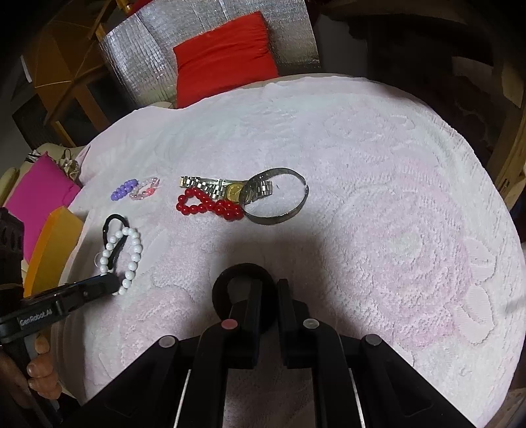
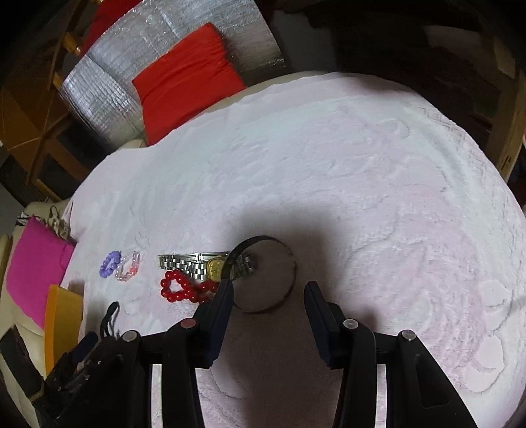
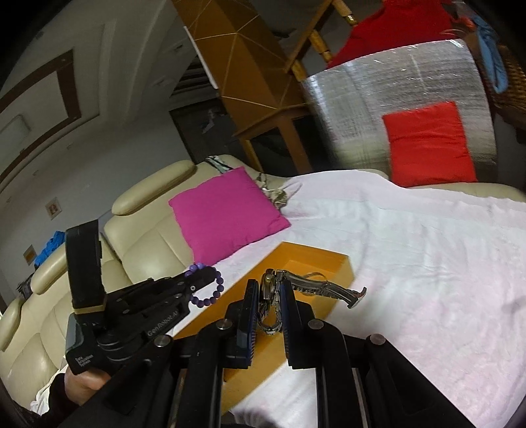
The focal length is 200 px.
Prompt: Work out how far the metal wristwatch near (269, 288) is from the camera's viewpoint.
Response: 12.1 cm from the camera.

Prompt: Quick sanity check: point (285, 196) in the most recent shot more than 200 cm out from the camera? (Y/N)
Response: N.

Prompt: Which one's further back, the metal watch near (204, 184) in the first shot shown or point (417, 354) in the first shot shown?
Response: The metal watch near (204, 184) in the first shot shown.

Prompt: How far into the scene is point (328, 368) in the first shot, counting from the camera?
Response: Depth: 5.2 cm.

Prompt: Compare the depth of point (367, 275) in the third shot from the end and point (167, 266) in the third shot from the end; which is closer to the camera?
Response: Point (367, 275) in the third shot from the end, it seems.

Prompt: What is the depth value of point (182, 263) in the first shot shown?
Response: 15.6 cm.

